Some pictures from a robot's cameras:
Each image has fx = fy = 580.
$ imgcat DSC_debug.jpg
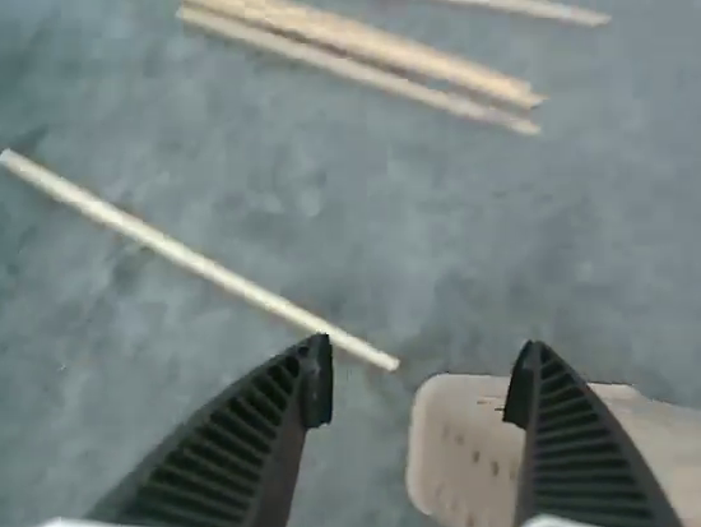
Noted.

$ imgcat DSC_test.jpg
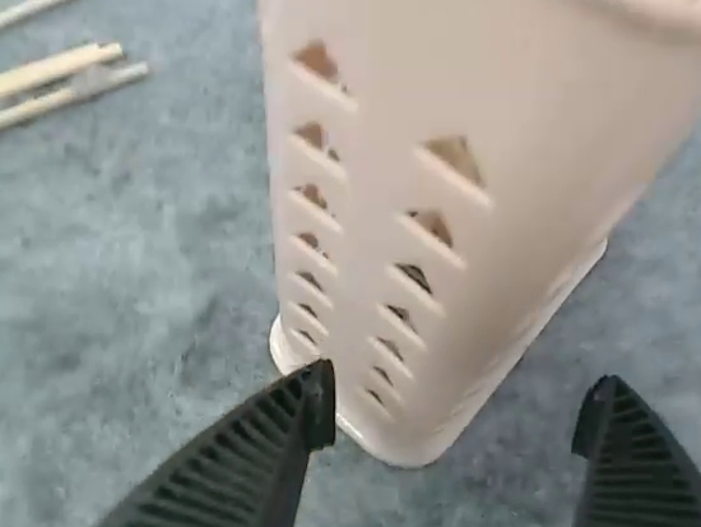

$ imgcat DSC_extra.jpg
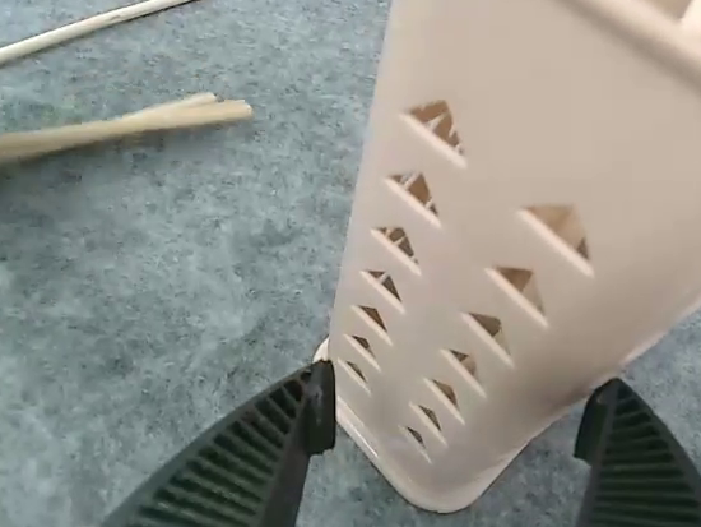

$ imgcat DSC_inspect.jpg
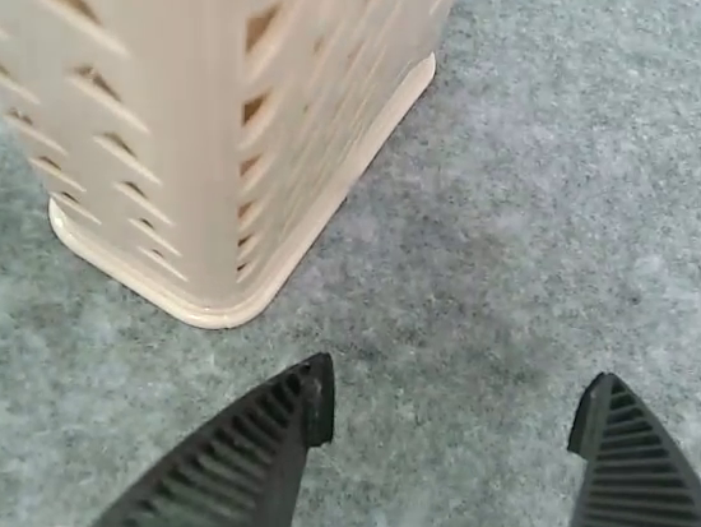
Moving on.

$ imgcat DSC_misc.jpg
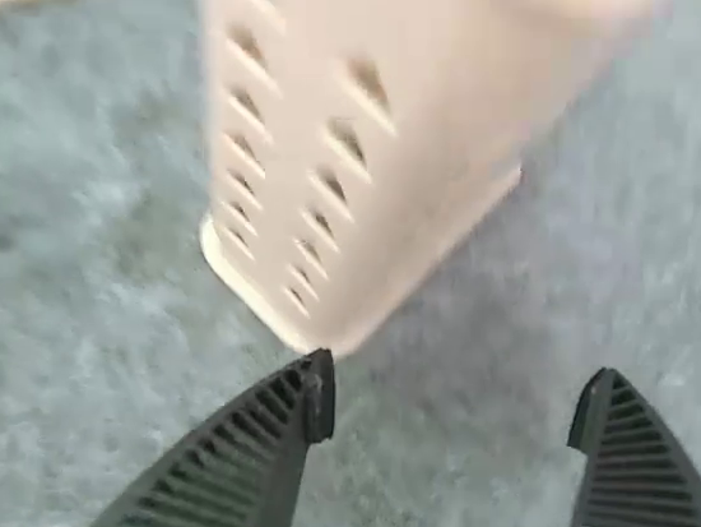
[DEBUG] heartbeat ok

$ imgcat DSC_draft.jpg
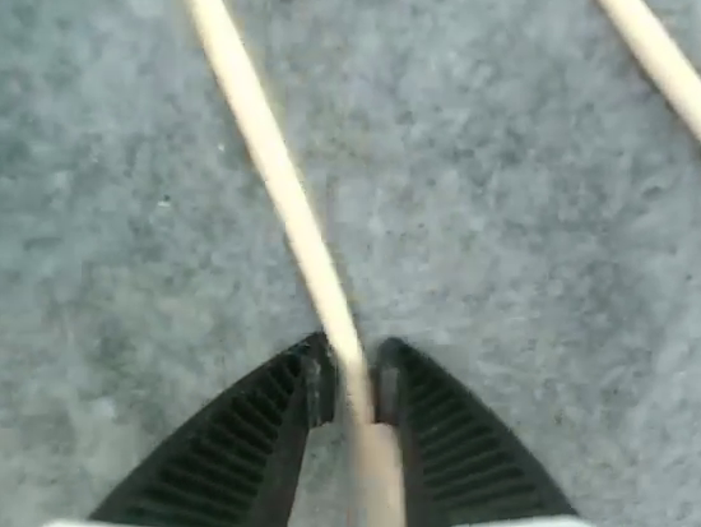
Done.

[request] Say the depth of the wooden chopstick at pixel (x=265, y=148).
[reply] ~0.127 m.
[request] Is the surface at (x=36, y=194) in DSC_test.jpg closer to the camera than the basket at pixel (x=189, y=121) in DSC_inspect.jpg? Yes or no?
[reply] No.
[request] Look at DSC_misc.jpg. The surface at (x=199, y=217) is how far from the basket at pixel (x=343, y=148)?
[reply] ~0.105 m.
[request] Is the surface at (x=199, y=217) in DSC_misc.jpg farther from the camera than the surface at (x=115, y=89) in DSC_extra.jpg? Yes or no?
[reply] No.
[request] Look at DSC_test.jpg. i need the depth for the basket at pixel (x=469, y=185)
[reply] ~0.085 m.
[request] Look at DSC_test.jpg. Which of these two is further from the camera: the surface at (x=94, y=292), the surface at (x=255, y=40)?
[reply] The surface at (x=255, y=40).
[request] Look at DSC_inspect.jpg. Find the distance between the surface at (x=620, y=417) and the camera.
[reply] ~0.105 m.
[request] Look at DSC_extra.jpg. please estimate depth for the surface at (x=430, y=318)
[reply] ~0.128 m.
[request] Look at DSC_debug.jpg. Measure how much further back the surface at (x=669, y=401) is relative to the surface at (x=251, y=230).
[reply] ~0.069 m.
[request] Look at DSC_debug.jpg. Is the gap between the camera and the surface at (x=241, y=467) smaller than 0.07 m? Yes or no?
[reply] No.
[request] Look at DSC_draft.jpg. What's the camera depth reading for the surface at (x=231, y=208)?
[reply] ~0.132 m.
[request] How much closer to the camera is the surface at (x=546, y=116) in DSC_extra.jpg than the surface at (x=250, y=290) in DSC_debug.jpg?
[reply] 0.190 m.
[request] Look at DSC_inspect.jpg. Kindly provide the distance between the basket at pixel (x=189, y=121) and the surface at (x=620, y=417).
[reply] ~0.089 m.
